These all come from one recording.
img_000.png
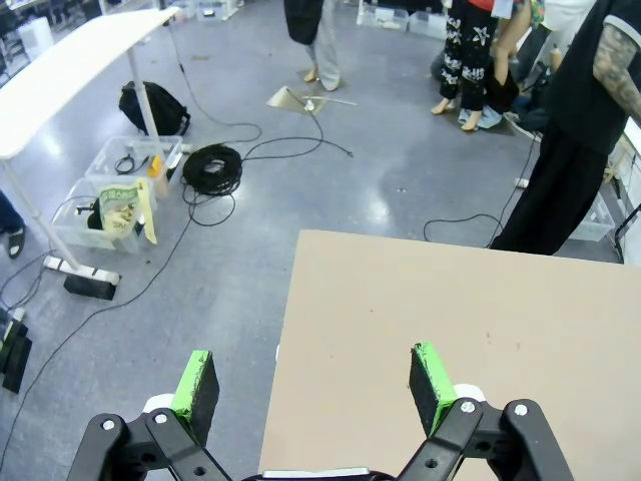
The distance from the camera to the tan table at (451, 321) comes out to 0.55 meters.
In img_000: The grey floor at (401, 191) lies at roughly 1.97 meters from the camera.
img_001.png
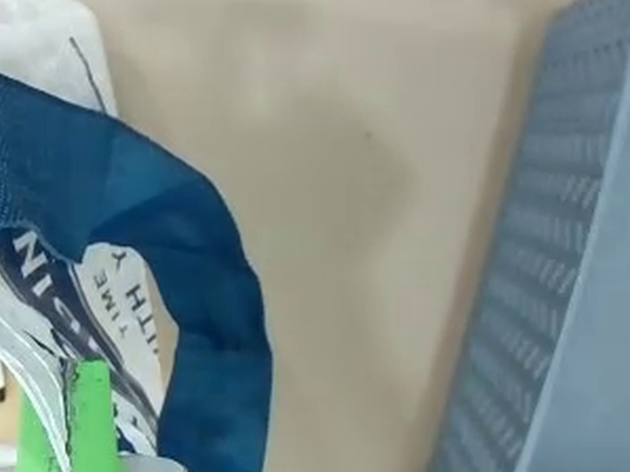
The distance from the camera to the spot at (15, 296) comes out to 0.13 meters.
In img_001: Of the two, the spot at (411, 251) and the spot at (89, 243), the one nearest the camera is the spot at (89, 243).
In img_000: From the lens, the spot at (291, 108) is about 2.47 meters away.
